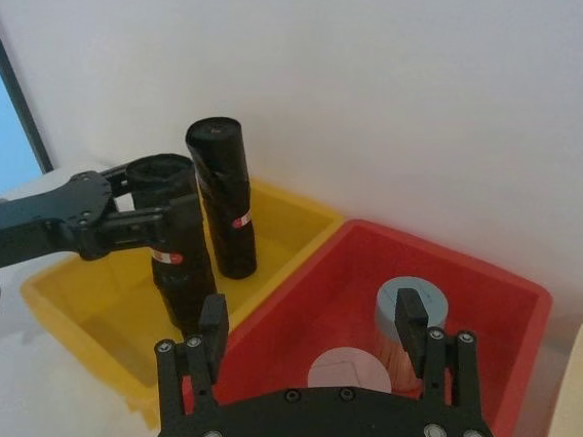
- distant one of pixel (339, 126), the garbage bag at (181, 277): Pixel (339, 126).
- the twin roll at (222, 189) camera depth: 0.361 meters.
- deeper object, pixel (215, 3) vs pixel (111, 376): Pixel (215, 3).
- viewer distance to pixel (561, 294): 0.324 meters.
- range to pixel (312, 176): 0.438 meters.
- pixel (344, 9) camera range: 0.328 meters.
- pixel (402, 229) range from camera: 0.396 meters.
